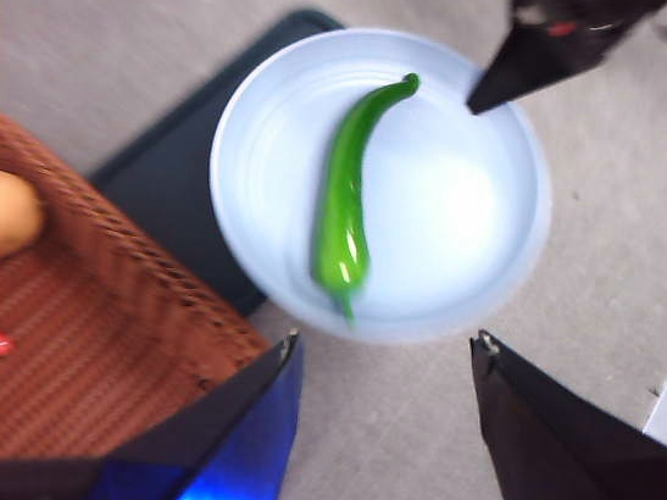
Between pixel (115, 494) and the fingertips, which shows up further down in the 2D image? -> pixel (115, 494)
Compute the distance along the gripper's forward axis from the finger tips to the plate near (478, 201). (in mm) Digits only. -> 226
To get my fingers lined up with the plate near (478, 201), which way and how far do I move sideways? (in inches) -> 2.3 to the right
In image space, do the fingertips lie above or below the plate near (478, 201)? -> below
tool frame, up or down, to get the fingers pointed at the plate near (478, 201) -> down
